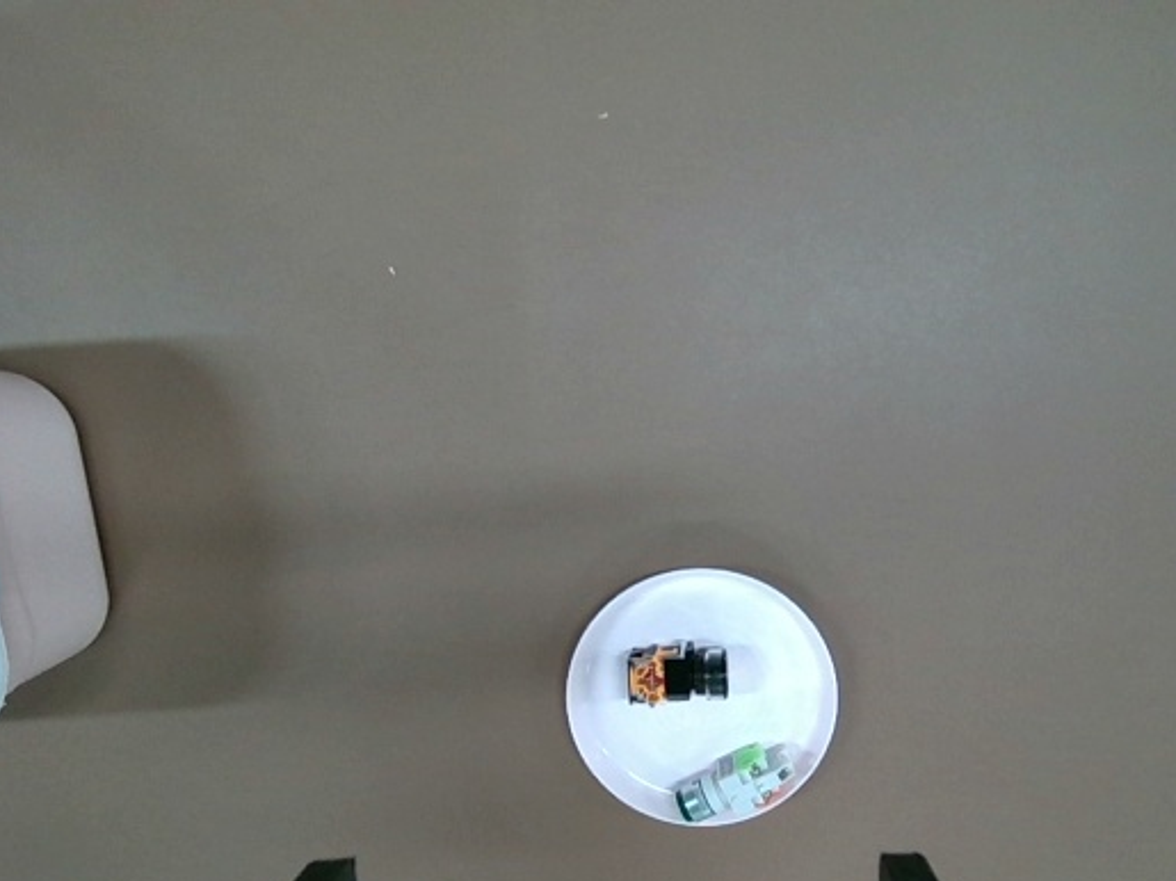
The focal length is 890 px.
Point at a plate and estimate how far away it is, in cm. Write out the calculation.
Position in the image: (638, 747)
Endpoints: (567, 698), (836, 698)
Size in the image = 836 − 567 = 269 px
Physical size ≈ 18.5 cm
Depth = focal length × physical size / size in the image = 890 × 18.5 / 269 = 61.2 cm
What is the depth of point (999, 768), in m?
0.623
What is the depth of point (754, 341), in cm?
57.5
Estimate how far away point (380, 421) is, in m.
0.594
